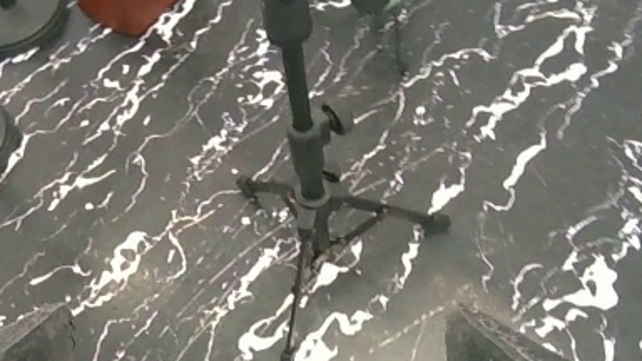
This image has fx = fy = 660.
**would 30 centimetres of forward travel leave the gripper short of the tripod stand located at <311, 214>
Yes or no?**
no

